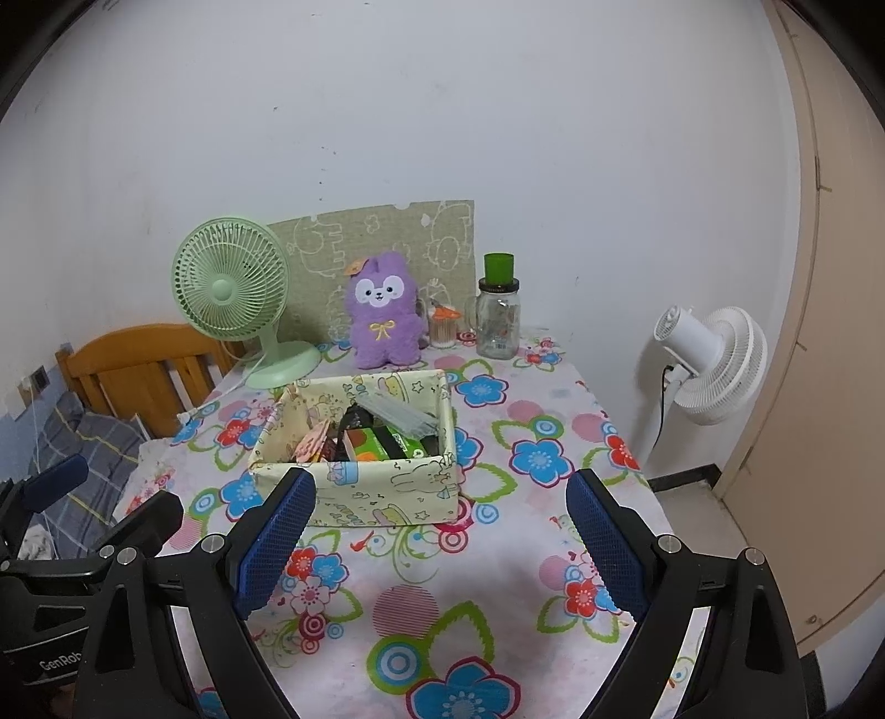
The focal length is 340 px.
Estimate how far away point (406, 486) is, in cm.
28.8
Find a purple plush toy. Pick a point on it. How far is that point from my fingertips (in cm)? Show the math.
Where the fingertips would meet: pixel (442, 472), depth: about 12.9 cm
Purple plush toy: pixel (382, 295), depth: about 59.9 cm
Forward = object depth - fingertip depth = 59.9 - 12.9 = 47.0 cm
Right of the fingertips: about -10.5 cm
Down from the fingertips: about -18.7 cm
Total distance = sqrt(forward^2 + right^2 + down^2) = sqrt(47.0^2 + (-10.5)^2 + (-18.7)^2) = 51.7 cm
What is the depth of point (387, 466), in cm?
27.6
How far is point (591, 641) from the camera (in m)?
0.201
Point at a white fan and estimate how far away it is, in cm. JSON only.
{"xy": [720, 353], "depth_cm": 54.8}
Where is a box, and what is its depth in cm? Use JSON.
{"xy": [391, 493], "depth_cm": 29.3}
